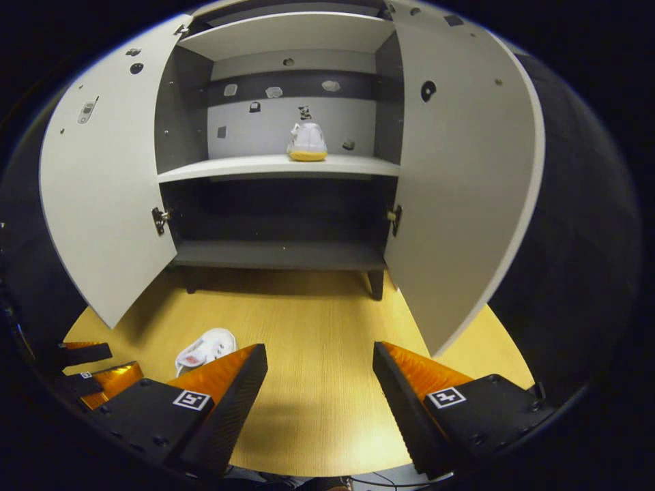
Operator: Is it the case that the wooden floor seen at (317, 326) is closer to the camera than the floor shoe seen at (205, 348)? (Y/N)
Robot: N.
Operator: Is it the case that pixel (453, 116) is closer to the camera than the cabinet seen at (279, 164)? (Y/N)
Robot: Y.
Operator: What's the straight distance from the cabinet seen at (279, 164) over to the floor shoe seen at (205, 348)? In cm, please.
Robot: Approximately 36.6 cm.
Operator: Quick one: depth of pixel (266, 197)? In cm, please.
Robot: Approximately 66.5 cm.
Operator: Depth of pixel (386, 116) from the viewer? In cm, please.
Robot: Approximately 42.7 cm.
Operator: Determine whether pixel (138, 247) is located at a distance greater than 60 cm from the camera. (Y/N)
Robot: N.
